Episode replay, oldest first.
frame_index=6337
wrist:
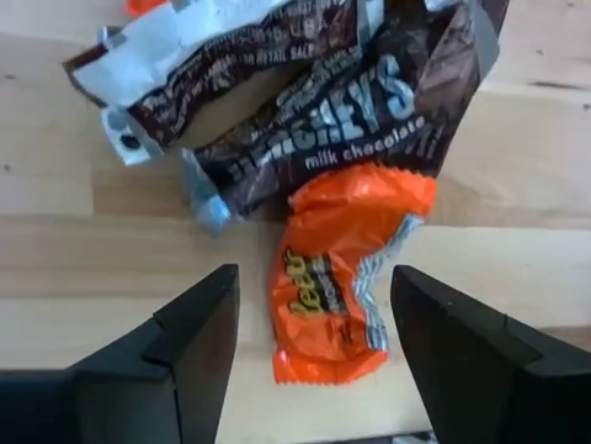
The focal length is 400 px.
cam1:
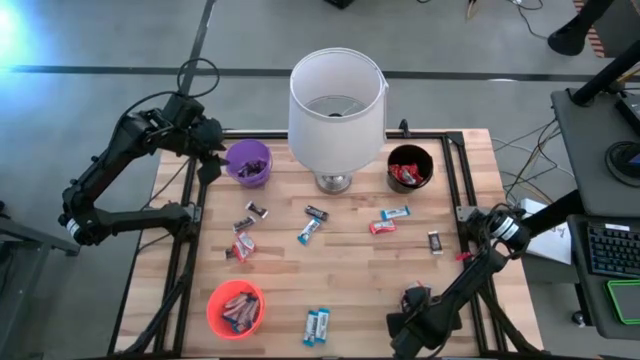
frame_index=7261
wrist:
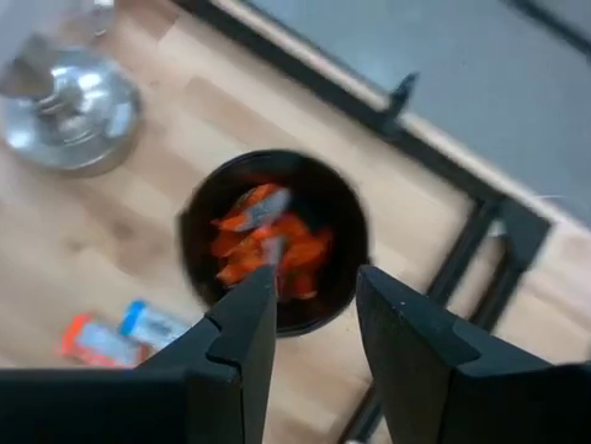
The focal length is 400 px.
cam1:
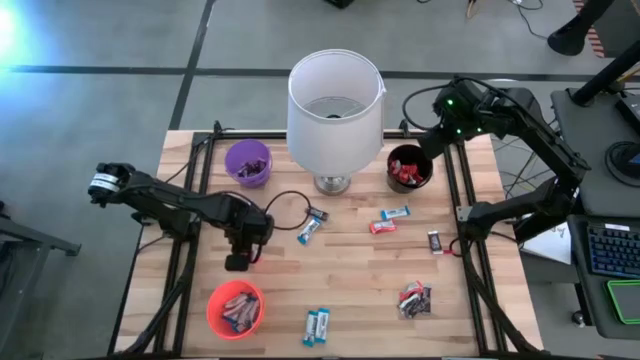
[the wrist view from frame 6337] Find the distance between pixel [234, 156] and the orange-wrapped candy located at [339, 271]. About 43 mm apart.
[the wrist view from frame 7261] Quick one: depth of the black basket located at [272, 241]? Approximately 356 mm.
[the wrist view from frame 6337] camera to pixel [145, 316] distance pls It's roughly 123 mm from the lens.
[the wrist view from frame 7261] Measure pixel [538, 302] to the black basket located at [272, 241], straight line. About 306 mm.
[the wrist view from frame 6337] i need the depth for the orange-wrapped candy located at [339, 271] 113 mm, roughly.
